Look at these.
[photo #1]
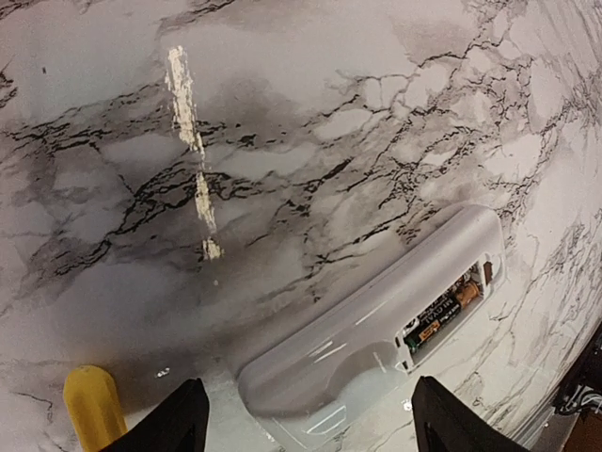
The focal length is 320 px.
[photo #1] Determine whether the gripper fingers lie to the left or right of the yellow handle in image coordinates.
right

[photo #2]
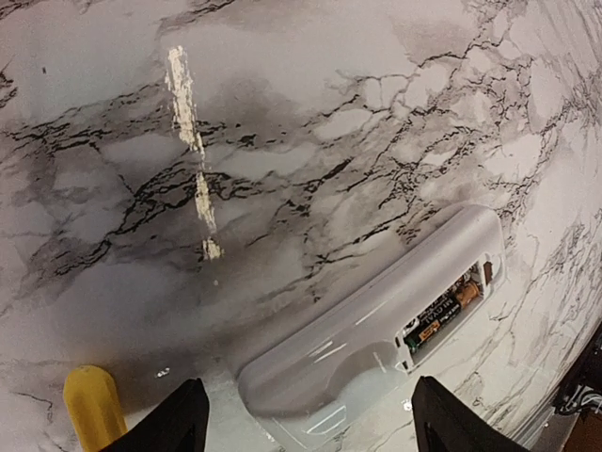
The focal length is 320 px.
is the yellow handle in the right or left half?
left

